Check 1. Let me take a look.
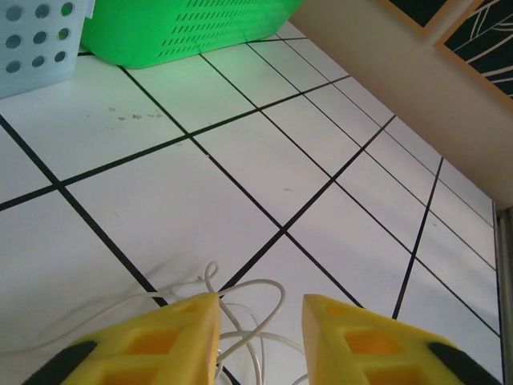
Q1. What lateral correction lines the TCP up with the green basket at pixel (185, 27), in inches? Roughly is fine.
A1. Should be 2 in to the left.

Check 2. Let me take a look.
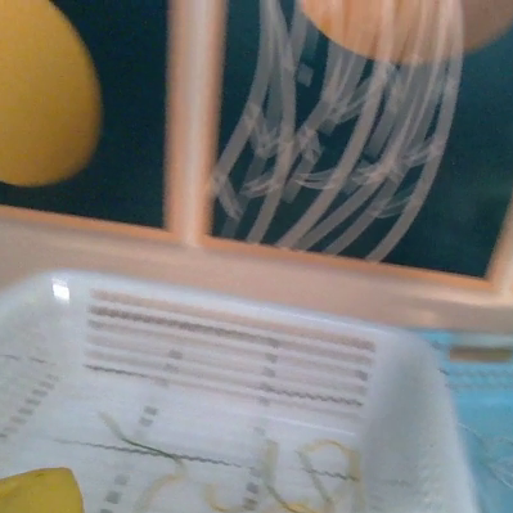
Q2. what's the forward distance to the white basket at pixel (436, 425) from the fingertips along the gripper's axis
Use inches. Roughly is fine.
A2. Looks like 8 in.

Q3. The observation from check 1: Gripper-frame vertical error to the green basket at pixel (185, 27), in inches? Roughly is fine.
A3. 3 in up relative to the gripper axis.

